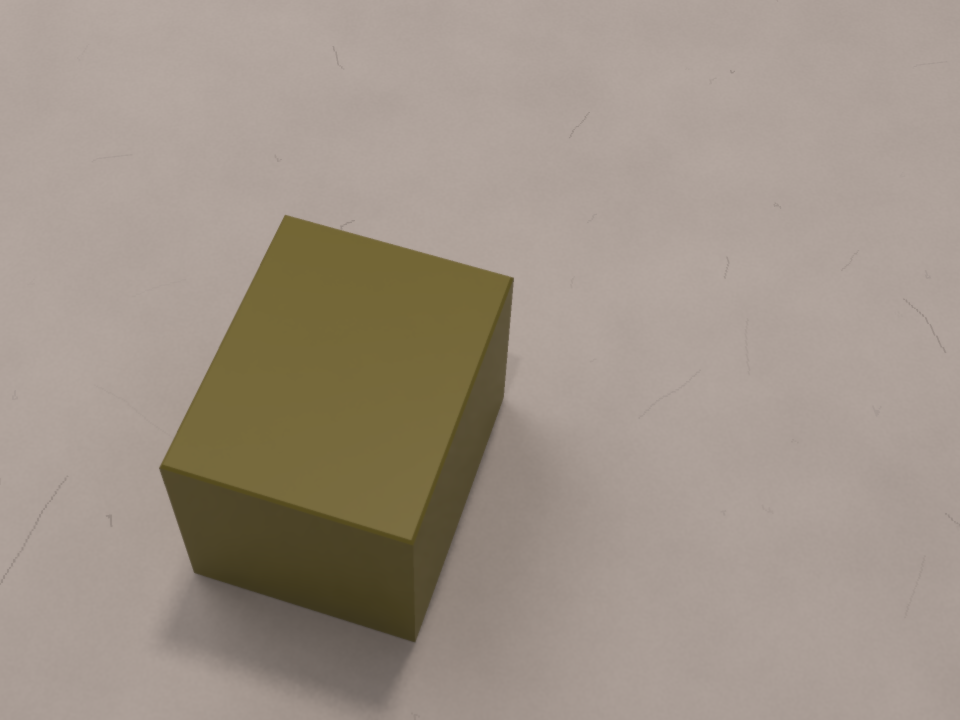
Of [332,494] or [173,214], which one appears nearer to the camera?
[332,494]

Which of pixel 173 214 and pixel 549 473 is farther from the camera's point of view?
pixel 173 214

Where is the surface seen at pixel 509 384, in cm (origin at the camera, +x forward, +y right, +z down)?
(31.0, 0.6, 0.5)

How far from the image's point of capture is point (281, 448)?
249 millimetres

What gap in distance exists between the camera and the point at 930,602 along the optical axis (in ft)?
0.938

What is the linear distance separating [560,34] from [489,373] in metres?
0.126

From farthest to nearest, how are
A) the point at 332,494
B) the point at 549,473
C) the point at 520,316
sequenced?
1. the point at 520,316
2. the point at 549,473
3. the point at 332,494

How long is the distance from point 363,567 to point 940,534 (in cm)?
12.0

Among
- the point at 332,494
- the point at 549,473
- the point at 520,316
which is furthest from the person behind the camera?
the point at 520,316

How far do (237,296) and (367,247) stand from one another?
0.190 ft

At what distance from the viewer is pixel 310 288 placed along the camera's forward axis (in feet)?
0.876

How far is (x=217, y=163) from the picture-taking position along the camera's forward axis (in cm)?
34.0

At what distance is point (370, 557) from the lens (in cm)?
25.0

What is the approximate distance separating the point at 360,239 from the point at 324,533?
0.192ft

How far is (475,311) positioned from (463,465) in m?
0.030

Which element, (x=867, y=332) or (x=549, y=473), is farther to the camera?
(x=867, y=332)

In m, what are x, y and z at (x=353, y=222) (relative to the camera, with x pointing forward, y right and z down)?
(0.332, -0.029, -0.032)

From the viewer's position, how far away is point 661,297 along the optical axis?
323mm

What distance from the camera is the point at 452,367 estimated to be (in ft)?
0.849

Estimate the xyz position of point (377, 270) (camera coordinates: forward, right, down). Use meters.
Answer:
(0.270, -0.019, -0.017)

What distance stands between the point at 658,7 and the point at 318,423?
0.174m

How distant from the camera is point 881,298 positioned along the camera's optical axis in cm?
32.5

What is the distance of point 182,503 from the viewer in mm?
257
